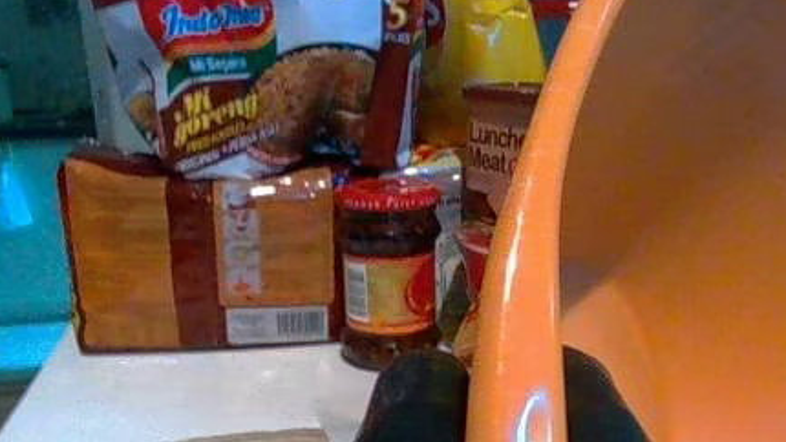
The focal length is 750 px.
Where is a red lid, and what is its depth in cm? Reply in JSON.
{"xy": [388, 196], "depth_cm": 42.0}
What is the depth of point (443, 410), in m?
0.07
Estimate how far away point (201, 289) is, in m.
0.45
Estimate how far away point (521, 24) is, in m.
0.46
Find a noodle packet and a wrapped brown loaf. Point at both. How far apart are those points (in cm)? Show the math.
Noodle packet: pixel (269, 39), depth ≈ 41.6 cm
Wrapped brown loaf: pixel (194, 260), depth ≈ 44.6 cm
Offset across the image ≈ 13.2 cm
Depth offset = 44.6 − 41.6 = 3.0 cm
Distance = √(offset across the image² + depth offset²) = √(13.2² + 3.0²) = 13.5 cm
